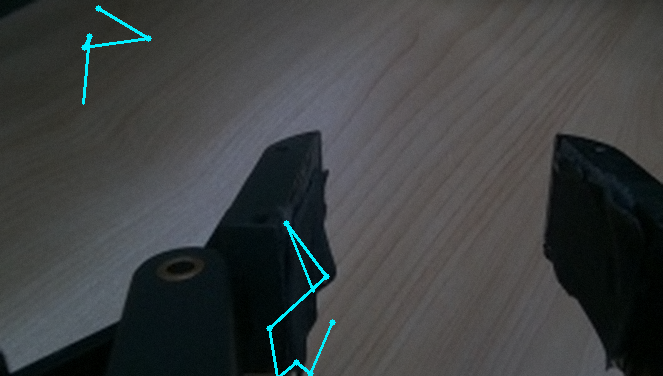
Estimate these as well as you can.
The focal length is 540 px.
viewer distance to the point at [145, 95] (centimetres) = 21.0
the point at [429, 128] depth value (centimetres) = 23.7
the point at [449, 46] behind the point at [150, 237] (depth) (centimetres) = 7.3
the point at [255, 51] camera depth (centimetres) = 23.2
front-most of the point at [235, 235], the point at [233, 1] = point at [235, 235]
